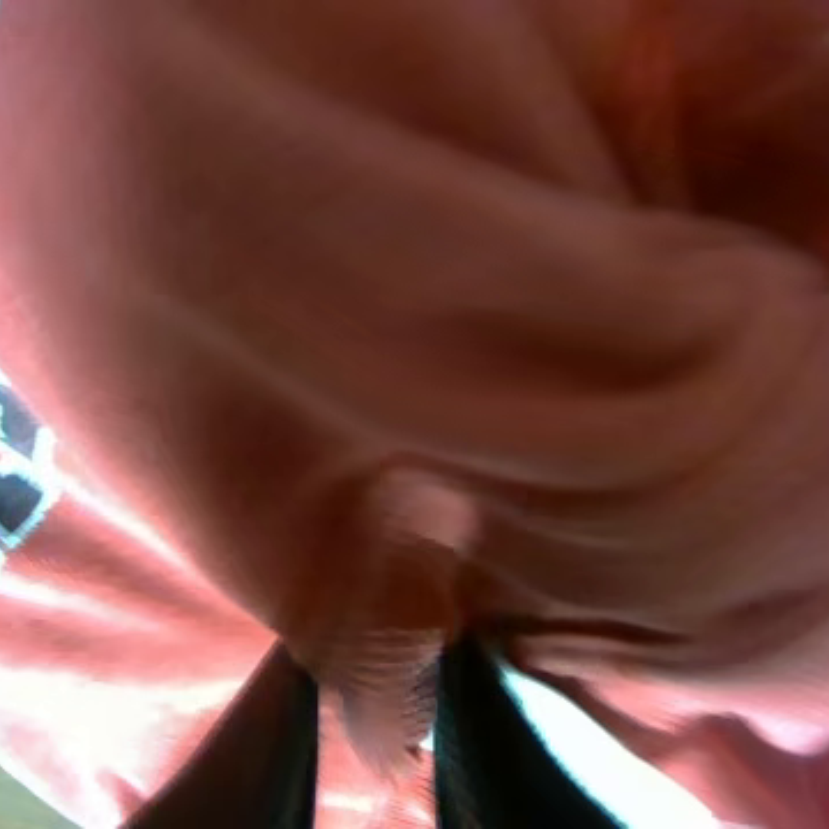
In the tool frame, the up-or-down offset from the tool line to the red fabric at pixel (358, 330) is 39 mm up.
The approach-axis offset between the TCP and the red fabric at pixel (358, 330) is 24 mm.
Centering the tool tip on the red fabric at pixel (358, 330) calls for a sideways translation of 2 mm to the left.
